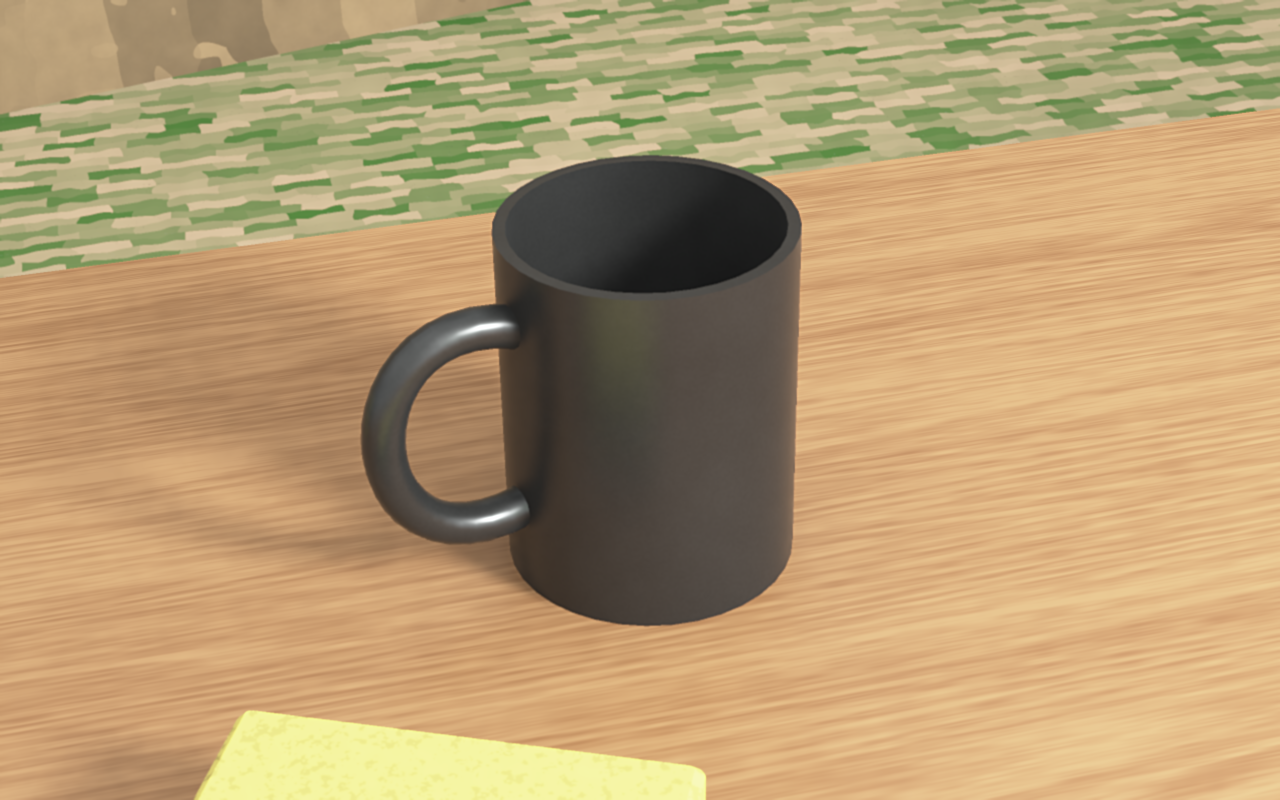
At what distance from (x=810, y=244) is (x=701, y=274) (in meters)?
0.14

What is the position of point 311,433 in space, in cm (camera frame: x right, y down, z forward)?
(-8.7, 0.9, 56.7)

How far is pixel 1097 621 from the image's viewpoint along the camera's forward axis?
0.49m

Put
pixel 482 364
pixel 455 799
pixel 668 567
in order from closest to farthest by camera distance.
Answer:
pixel 455 799 < pixel 668 567 < pixel 482 364

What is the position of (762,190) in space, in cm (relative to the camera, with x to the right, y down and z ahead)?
(2.8, -4.8, 49.3)

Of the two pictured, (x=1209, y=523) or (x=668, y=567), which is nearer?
(x=668, y=567)

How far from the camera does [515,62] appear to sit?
2739 mm

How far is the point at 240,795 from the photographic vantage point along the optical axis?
41.0cm

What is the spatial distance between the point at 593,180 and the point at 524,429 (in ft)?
0.21

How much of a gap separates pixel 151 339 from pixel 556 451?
0.18 m

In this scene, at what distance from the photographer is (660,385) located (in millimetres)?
461

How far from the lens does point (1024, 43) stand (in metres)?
2.77

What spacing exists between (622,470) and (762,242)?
0.07 metres

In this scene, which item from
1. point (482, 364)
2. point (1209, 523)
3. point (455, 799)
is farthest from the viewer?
point (482, 364)

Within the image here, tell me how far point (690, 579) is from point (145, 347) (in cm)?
19.8

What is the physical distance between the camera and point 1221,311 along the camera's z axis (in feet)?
2.01

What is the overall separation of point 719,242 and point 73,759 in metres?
0.19

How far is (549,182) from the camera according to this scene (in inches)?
19.60

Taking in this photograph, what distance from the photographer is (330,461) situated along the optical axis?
21.87 inches

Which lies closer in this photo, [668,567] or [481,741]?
[481,741]

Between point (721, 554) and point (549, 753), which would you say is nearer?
point (549, 753)

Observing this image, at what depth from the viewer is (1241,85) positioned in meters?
2.65

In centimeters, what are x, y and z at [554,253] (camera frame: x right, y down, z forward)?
(-2.0, -3.5, 50.8)
